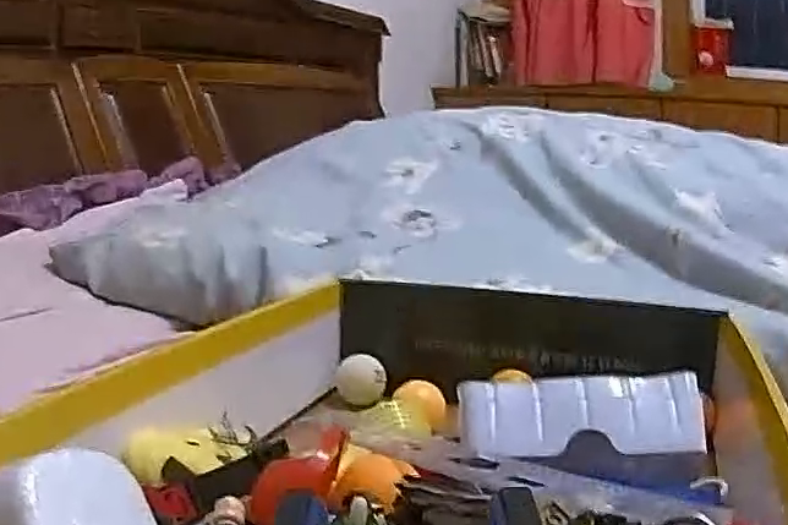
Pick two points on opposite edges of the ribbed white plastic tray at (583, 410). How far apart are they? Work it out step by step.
Physical size ~ 11.2 cm
Opposite edges: (460, 441), (705, 428)
Apparent size = sqrt((705 - 460)**2 + (441 - 428)**2) = 245 px
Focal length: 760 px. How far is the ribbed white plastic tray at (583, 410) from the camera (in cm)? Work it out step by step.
Depth = focal length * physical size / apparent size = 760 * 11.2 / 245 = 34.7 cm
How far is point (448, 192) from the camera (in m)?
0.892
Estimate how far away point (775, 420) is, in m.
0.326
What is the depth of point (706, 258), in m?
0.692
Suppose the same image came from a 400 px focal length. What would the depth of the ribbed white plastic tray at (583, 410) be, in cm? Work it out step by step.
Depth = focal length * physical size / apparent size = 400 * 11.2 / 245 = 18.3 cm
